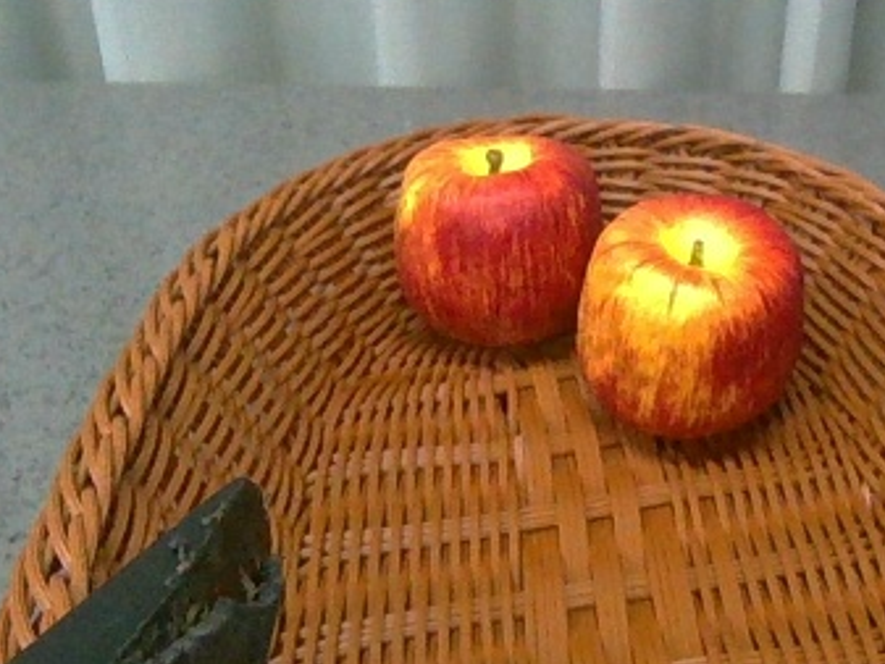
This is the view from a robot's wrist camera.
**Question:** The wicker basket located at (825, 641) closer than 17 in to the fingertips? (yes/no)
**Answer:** Yes

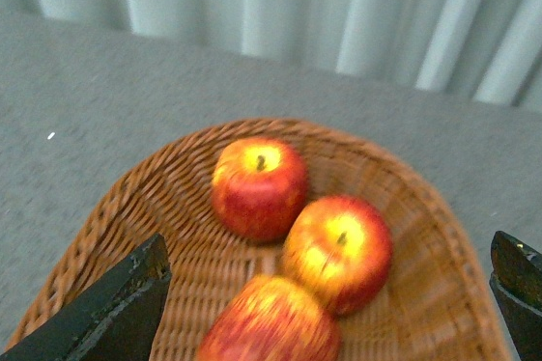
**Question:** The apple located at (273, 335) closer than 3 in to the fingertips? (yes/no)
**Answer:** No

